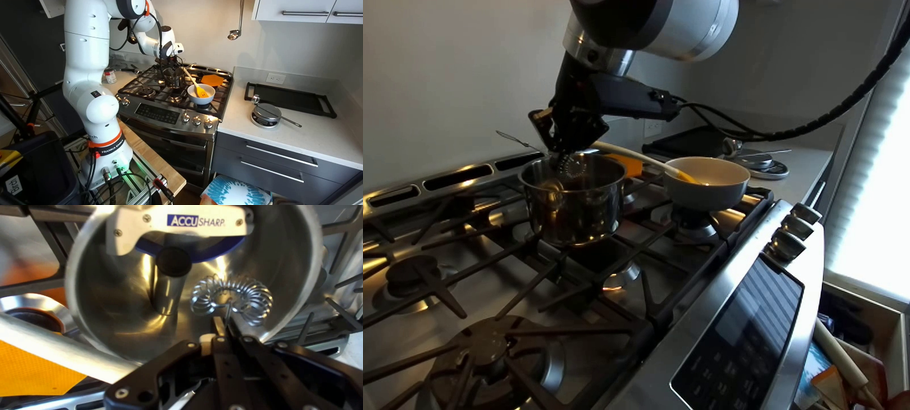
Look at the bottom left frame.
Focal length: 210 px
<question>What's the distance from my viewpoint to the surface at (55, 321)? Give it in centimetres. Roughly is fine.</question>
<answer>34</answer>
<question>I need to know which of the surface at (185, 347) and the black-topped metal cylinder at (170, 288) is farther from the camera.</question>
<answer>black-topped metal cylinder at (170, 288)</answer>
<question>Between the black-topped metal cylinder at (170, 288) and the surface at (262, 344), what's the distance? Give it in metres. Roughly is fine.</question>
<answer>0.12</answer>
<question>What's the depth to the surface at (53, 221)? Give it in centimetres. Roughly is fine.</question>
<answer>20</answer>
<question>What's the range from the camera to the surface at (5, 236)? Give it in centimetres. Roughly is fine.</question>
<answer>22</answer>
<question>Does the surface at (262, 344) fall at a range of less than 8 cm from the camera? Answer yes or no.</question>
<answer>no</answer>
